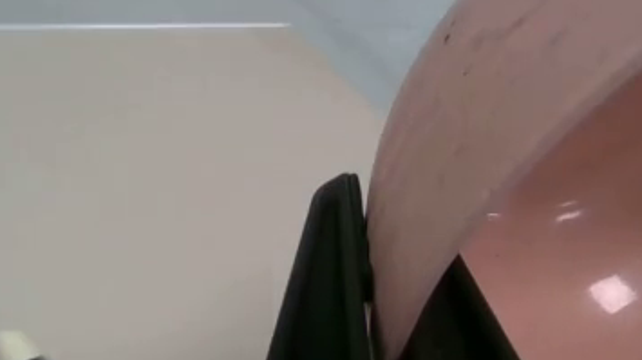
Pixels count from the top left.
Depth estimate for the spot at pixel (360, 138), please. ~28.1 inches.
What's the camera depth reading for the spot at pixel (75, 313)? ~15.4 inches.
Tell me the distance between the spot at pixel (572, 194) and the spot at pixel (75, 313). ~13.5 inches.
Work out how far the spot at pixel (288, 163) is from the spot at pixel (24, 28). ~11.5 inches.
